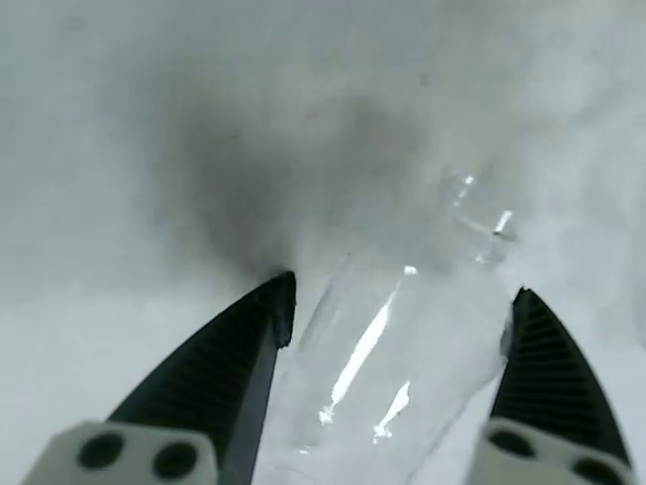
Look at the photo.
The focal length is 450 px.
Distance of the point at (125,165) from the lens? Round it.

Approx. 11 cm.

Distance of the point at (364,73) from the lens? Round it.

Approx. 11 cm.

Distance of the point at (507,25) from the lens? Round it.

Approx. 11 cm.

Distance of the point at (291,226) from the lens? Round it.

Approx. 13 cm.

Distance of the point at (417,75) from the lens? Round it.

Approx. 11 cm.

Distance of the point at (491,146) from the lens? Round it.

Approx. 13 cm.

